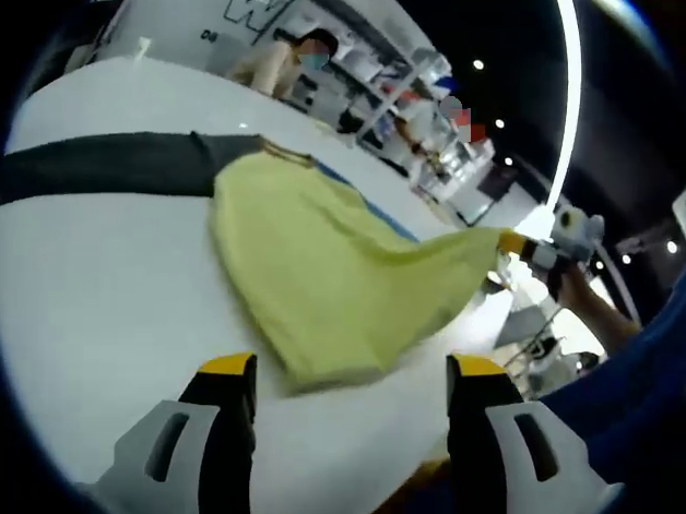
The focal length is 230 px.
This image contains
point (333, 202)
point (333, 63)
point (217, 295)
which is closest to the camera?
point (217, 295)

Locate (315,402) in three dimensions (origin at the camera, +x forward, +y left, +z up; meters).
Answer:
(0.137, 0.020, -0.100)

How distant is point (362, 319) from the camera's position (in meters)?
0.219

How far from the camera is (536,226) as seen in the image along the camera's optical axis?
12.906 feet

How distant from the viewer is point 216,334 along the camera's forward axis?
128mm

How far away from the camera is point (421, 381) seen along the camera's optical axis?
215mm

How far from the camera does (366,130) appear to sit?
2398mm

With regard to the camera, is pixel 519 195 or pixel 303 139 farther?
pixel 519 195

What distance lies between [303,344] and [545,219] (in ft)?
19.610

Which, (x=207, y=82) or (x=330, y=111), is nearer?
(x=207, y=82)

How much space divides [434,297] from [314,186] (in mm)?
264

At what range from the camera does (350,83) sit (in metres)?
2.424

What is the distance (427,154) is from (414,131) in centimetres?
21.8

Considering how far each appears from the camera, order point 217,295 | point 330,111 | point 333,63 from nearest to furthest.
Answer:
point 217,295 → point 330,111 → point 333,63

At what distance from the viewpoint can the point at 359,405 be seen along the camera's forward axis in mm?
154

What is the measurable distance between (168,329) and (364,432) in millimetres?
152

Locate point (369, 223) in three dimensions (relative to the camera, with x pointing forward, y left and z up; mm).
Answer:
(404, -47, 59)

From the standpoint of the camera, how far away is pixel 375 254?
309 millimetres

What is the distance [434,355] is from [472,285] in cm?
10.6

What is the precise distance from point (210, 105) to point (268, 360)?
21.13 inches

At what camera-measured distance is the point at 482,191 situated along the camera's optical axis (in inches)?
78.38

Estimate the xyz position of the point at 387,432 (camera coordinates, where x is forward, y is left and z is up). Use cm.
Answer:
(14.6, -3.4, -14.2)
